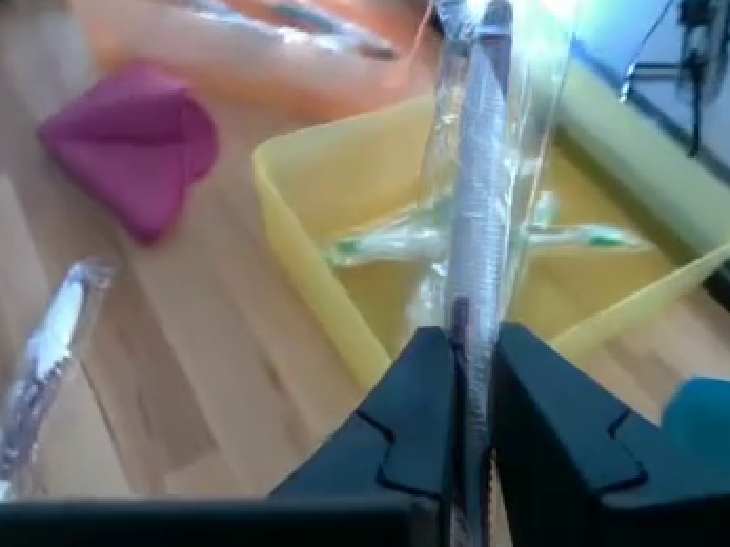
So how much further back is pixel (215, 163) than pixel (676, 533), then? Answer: My estimate is 16.6 in.
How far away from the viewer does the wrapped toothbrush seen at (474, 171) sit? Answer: I'd estimate 4.7 in.
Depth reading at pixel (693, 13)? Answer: Pixel (693, 13) sits about 69.1 in away.
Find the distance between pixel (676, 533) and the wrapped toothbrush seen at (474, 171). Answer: The distance is about 3.3 in.
